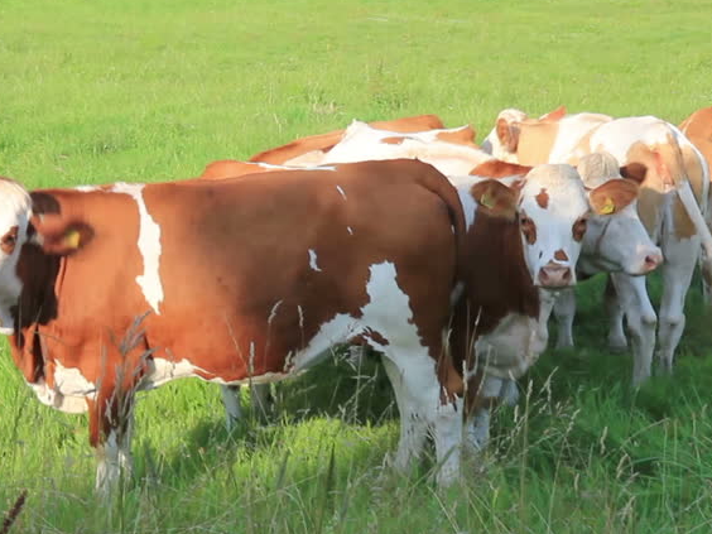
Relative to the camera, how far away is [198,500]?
751cm

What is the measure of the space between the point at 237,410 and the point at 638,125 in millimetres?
4093

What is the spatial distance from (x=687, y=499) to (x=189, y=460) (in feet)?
7.21

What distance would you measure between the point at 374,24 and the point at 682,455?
44.3m

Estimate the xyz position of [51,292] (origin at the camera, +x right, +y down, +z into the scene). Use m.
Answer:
(-1.23, 0.10, 9.23)

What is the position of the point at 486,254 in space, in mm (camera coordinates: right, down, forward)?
(633, -61, 11137)

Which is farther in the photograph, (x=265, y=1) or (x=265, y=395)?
(x=265, y=1)

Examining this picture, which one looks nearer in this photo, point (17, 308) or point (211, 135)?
point (17, 308)

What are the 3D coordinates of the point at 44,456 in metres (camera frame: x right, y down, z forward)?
(-1.11, 0.68, 8.18)

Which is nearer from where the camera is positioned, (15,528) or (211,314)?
(15,528)

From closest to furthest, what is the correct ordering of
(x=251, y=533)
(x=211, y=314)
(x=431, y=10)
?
(x=251, y=533)
(x=211, y=314)
(x=431, y=10)

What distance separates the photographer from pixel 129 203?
9.47m

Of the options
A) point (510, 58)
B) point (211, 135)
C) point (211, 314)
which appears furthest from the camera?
point (510, 58)

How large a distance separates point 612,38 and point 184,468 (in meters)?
39.6

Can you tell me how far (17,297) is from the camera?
9167 mm

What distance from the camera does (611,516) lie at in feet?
19.5

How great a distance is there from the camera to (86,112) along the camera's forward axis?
2866 centimetres

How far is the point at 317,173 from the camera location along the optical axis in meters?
10.1

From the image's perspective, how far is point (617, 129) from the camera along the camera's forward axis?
584 inches

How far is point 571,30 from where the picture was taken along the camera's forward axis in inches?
2057

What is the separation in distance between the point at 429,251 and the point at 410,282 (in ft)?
0.61

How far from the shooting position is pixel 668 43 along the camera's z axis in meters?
47.0

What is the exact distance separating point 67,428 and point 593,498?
381 centimetres
